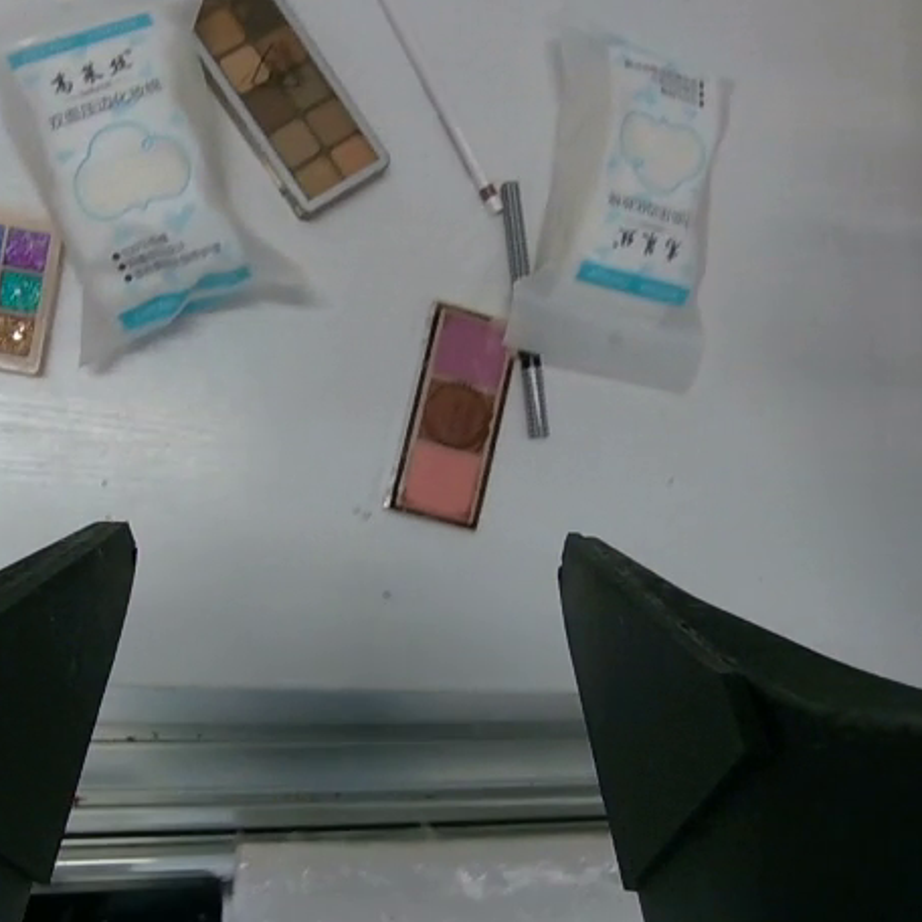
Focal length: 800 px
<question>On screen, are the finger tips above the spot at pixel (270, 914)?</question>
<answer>Yes.</answer>
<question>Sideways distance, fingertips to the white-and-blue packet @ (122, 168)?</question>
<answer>10cm to the left.</answer>
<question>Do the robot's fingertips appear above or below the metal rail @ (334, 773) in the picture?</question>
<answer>Above.</answer>
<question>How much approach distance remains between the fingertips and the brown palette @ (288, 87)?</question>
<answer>Around 29cm.</answer>
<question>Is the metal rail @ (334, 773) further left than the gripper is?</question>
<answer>Yes.</answer>
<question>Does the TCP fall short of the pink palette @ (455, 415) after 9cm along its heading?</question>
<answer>Yes.</answer>
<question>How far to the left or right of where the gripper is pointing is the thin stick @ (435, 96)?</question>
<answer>3cm to the right.</answer>
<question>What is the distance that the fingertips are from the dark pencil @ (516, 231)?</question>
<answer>Around 29cm.</answer>
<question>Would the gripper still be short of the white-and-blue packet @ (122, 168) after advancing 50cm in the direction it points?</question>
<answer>No.</answer>
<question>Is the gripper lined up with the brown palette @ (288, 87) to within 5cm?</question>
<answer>No.</answer>
